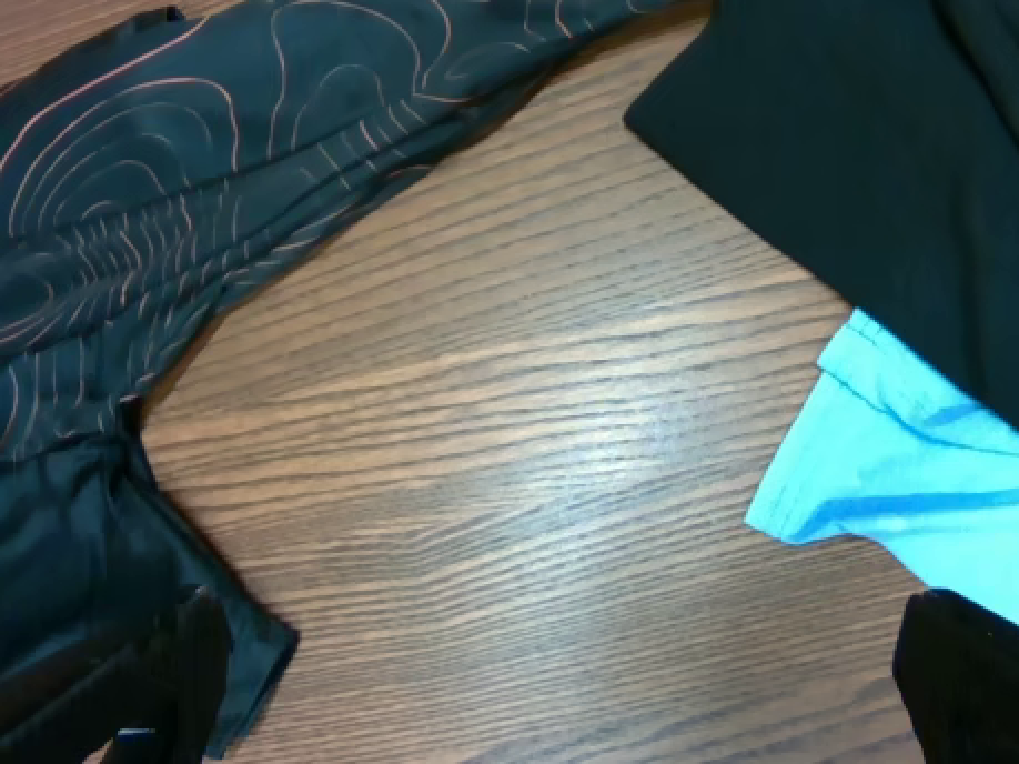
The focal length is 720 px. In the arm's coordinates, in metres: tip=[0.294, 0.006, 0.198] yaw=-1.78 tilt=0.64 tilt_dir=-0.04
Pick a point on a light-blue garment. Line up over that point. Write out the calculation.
Light-blue garment: at (906, 471)
Going straight down, the gripper lands at: (627, 543)
Offset right in the picture ≈ 0.111 m
Offset up in the picture ≈ 0.029 m
Picture right, in the arm's axes = (cos(yaw), sin(yaw)) = (cos(-1.78), sin(-1.78)) = (-0.208, -0.978)
Picture up, in the arm's axes = (-sin(yaw), cos(yaw)) = (0.978, -0.208)
Move = offset right · picture right + offset up · picture up = 0.111 · (-0.208, -0.978) + 0.029 · (0.978, -0.208) = (0.005, -0.115) m
New position = tip + move = (0.294, 0.006) + (0.005, -0.115) = (0.299, -0.109) m
Distance to move = √(0.005² + (-0.115)²) = 0.115 m
Lined up before moving (within 0.02 m)? 0.115 ≥ 0.02, so no
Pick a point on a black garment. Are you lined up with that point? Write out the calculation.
Black garment: at (964, 127)
Going straight down, the gripper lands at: (627, 543)
Offset right in the picture ≈ 0.142 m
Offset up in the picture ≈ 0.168 m
Picture right, in the arm's axes = (cos(yaw), sin(yaw)) = (cos(-1.78), sin(-1.78)) = (-0.208, -0.978)
Picture up, in the arm's axes = (-sin(yaw), cos(yaw)) = (0.978, -0.208)
Move = offset right · picture right + offset up · picture up = 0.142 · (-0.208, -0.978) + 0.168 · (0.978, -0.208) = (0.135, -0.174) m
New position = tip + move = (0.294, 0.006) + (0.135, -0.174) = (0.429, -0.168) m
Distance to move = √(0.135² + (-0.174)²) = 0.220 m
Lined up (within 0.02 m)? 0.220 ≥ 0.02, so no
